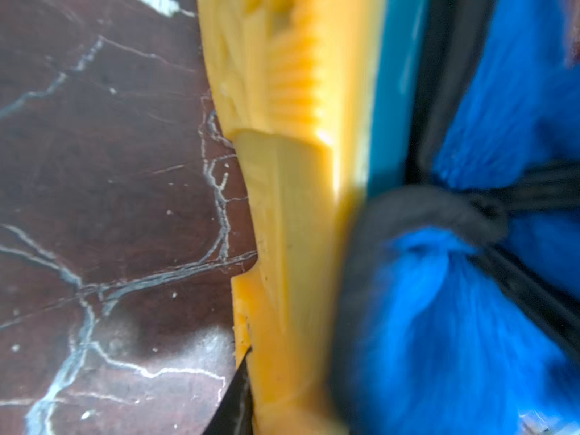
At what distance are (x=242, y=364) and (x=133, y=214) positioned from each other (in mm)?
67

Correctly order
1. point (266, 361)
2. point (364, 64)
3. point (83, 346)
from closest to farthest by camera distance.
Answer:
point (364, 64) < point (266, 361) < point (83, 346)

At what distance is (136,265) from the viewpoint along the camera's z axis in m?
0.10

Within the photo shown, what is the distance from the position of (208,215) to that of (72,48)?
68 millimetres

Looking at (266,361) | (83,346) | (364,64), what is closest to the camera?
(364,64)

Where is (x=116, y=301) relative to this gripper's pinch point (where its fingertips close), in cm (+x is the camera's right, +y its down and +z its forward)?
(-7.2, -1.9, 0.3)

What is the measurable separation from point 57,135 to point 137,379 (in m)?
0.09

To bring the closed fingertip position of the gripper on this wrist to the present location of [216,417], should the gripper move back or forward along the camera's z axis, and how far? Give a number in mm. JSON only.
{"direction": "back", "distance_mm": 32}

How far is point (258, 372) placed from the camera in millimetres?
74

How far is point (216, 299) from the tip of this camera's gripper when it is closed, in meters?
0.04

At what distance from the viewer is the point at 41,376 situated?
0.09 meters

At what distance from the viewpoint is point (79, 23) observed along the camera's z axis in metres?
0.08

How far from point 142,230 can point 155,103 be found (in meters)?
0.05

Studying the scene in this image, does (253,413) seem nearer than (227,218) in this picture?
Yes

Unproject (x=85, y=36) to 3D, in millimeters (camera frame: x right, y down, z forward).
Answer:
(-69, -57, 84)

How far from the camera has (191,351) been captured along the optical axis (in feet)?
0.37

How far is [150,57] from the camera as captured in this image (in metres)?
0.09

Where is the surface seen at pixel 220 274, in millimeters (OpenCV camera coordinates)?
(-31, 24, 113)

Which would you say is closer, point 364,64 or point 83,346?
point 364,64

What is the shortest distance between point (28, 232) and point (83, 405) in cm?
6.7

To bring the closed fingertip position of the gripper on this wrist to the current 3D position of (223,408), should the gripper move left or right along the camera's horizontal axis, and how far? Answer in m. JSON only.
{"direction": "left", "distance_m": 0.021}

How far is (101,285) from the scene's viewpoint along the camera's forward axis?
3.78 inches

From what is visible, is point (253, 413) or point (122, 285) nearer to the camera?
point (253, 413)

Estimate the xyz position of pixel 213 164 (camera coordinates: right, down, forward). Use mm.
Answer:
(-32, -21, 105)

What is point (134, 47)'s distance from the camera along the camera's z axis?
0.293ft

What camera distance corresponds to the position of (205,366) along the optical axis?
0.12 metres
